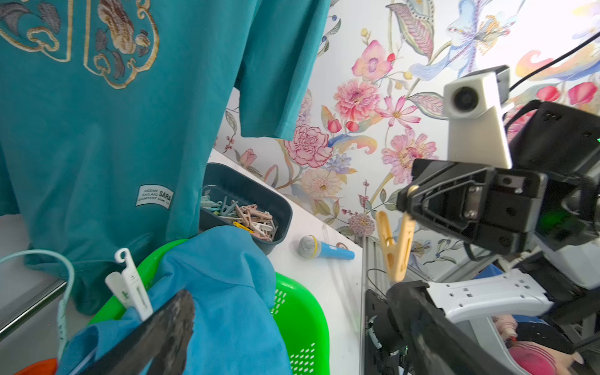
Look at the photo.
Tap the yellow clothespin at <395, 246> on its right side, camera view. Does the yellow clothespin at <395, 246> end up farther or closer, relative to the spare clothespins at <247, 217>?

closer

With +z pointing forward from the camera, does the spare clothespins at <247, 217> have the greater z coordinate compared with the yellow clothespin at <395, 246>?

yes

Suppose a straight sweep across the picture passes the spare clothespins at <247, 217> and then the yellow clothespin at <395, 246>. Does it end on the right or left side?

right

